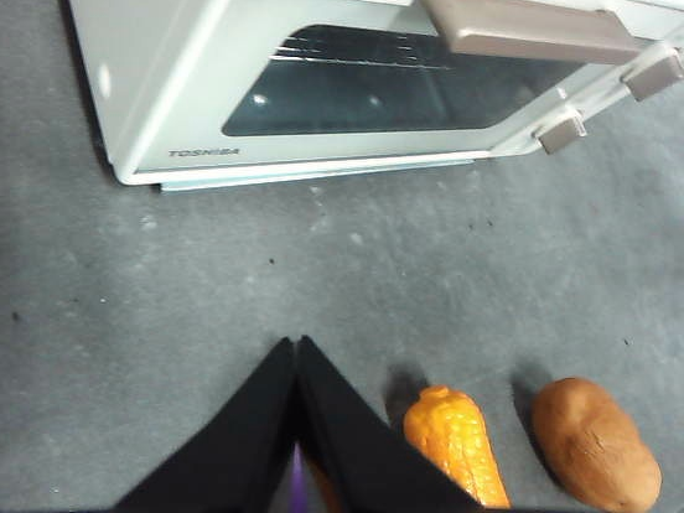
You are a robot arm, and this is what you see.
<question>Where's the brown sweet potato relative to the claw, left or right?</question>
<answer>right</answer>
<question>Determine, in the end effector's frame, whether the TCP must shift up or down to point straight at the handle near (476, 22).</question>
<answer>up</answer>
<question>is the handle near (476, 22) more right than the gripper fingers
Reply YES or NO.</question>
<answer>YES</answer>
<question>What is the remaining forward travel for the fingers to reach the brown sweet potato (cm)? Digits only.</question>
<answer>17.9</answer>
